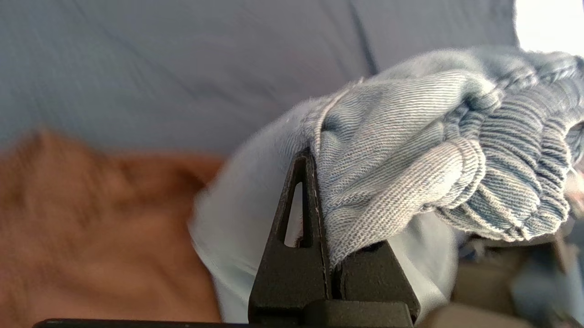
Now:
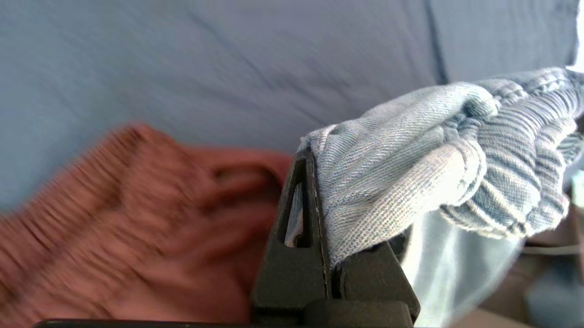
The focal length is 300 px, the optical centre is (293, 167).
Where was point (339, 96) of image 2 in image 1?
[265, 99]
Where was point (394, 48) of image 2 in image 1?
[322, 54]
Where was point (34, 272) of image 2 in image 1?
out of view
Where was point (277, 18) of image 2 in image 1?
[196, 33]
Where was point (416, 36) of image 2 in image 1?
[345, 42]
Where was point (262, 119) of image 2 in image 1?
[185, 124]
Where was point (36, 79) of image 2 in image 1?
out of view
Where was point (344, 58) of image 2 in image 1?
[268, 65]
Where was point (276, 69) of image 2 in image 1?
[197, 78]
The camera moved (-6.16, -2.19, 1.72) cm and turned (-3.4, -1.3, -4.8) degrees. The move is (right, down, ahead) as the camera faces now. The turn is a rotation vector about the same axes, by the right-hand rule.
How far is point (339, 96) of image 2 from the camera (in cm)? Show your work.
Same point in image 1: (265, 99)
Lens distortion: small
Corrected for the turn = (265, 99) rotated by (3.4, 1.3, 4.8) degrees = (278, 78)
Disparity in x = 278 - 339 = -61 px
Pixels from centre = 278 - 293 = -15 px
Depth = (focal length * move right - pixels from centre * move ahead) / disparity = (300 * (-6.16) - (-15) * 1.72) / (-61) = (-1848 - (-25.8)) / (-61) = -1822.2 / (-61) = 29.9 cm
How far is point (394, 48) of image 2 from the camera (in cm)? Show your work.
Same point in image 1: (322, 54)
Lens distortion: small
Corrected for the turn = (322, 54) rotated by (3.4, 1.3, 4.8) degrees = (340, 36)
Disparity in x = 340 - 394 = -54 px
Pixels from centre = 340 - 293 = 47 px
Depth = (focal length * move right - pixels from centre * move ahead) / disparity = (300 * (-6.16) - 47 * 1.72) / (-54) = (-1848 - 80.84) / (-54) = -1928.84 / (-54) = 35.7 cm
